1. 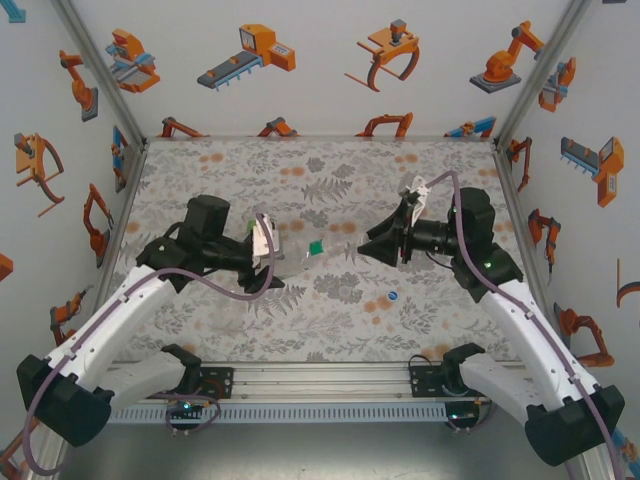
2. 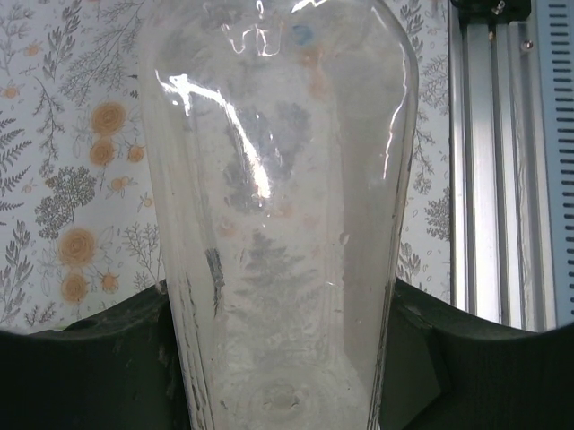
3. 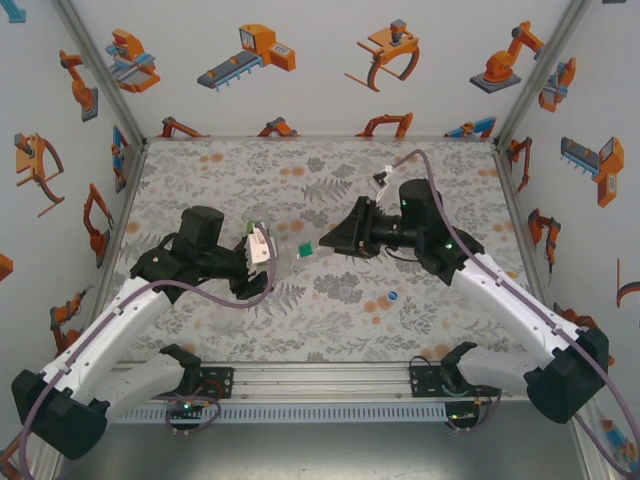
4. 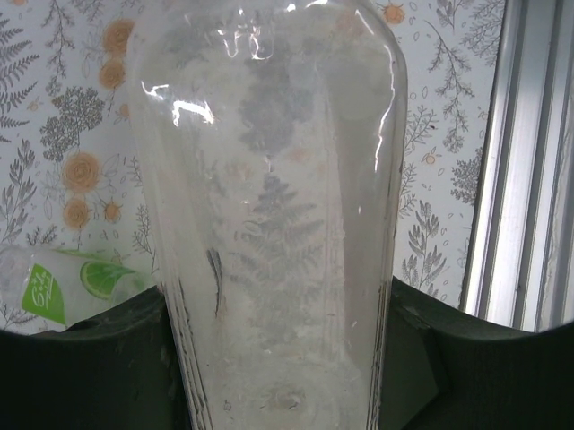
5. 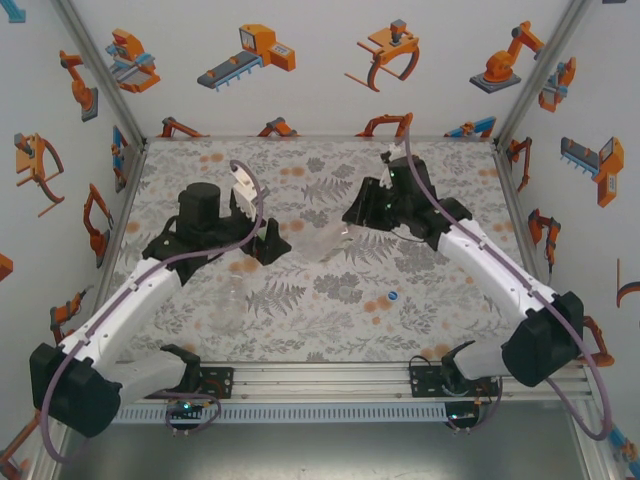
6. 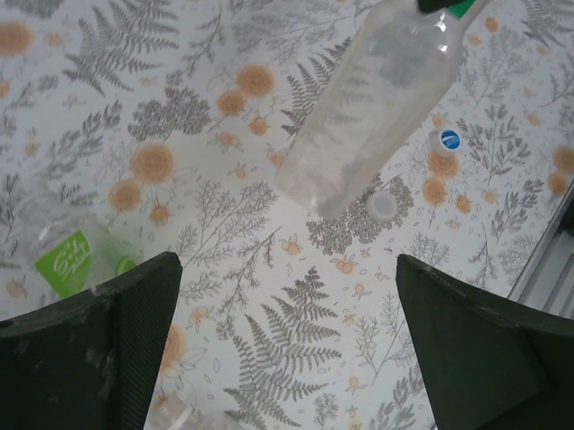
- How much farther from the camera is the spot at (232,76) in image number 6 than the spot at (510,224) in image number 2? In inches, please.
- 2.1 inches.
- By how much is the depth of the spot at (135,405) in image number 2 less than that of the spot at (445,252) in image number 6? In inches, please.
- 12.3 inches.
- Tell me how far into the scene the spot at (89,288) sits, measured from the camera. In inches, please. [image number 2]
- Roughly 14.1 inches.
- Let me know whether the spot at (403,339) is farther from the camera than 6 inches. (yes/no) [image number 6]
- Yes.
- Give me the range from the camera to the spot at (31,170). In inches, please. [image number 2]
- Roughly 15.3 inches.
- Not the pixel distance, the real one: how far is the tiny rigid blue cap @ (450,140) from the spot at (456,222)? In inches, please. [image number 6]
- Roughly 3.8 inches.
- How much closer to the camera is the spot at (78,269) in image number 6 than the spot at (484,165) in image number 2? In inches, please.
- 3.5 inches.
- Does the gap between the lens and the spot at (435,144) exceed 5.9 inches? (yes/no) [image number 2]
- Yes.
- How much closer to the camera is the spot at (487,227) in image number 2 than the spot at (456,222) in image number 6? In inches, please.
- 2.4 inches.
